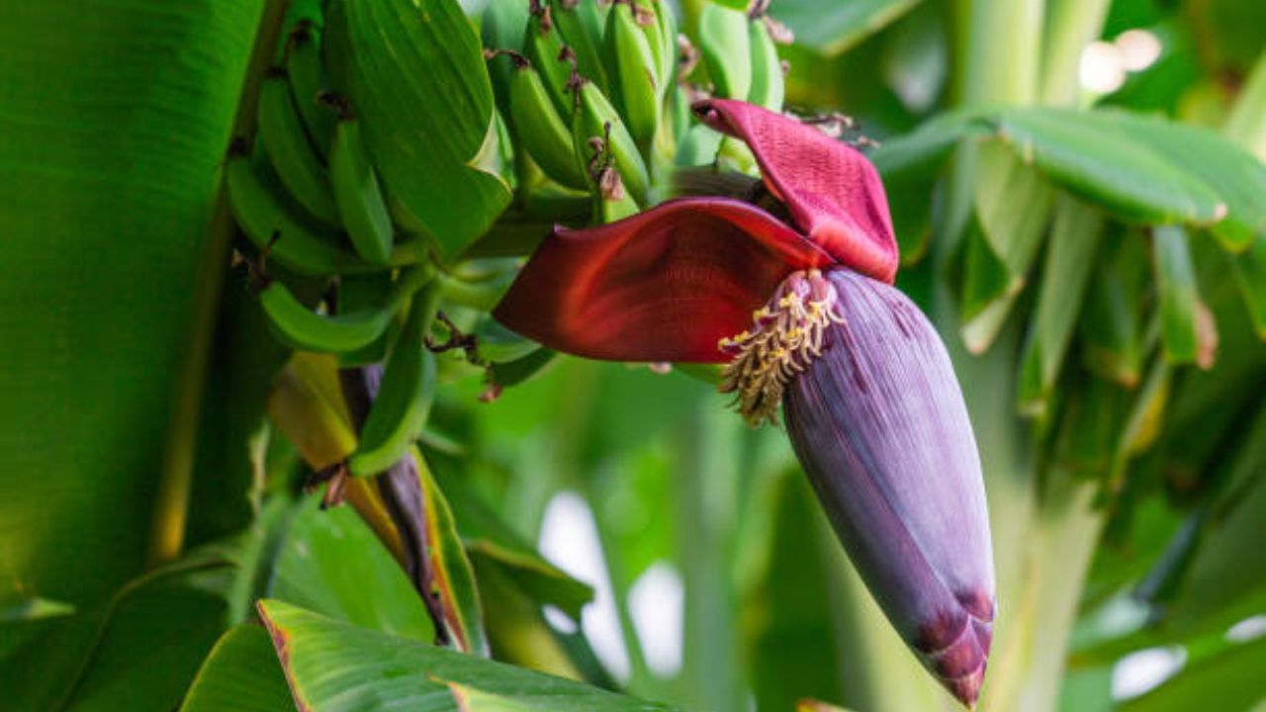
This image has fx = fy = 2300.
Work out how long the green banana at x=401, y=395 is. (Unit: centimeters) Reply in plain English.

Lengthwise, the green banana at x=401, y=395 comes in at around 10.5 cm.

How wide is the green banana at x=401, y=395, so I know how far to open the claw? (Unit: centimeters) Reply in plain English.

From the image, the width of the green banana at x=401, y=395 is estimated at 2.9 cm.

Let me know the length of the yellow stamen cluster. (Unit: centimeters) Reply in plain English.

The object referred to as the yellow stamen cluster is roughly 7.3 cm long.

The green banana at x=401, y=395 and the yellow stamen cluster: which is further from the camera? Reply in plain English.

In terms of distance to the camera, between the green banana at x=401, y=395 and the yellow stamen cluster the larger belongs to the green banana.

